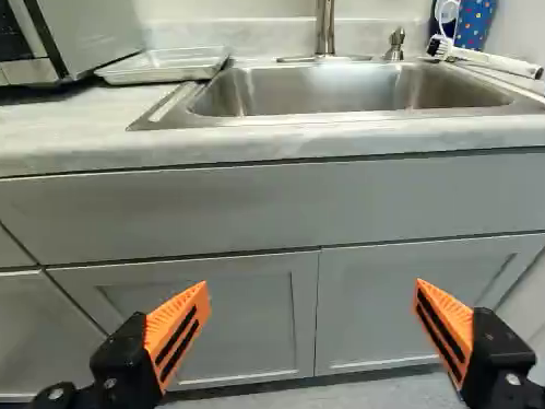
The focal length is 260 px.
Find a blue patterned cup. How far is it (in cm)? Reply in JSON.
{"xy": [476, 20], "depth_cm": 61.8}
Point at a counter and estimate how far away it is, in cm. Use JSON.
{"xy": [59, 140], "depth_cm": 30.9}
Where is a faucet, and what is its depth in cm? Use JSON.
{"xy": [327, 10], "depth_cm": 64.1}
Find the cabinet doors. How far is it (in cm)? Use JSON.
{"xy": [245, 323], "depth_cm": 58.5}
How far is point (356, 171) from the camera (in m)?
0.35
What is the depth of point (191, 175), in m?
0.34
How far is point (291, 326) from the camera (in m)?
0.62
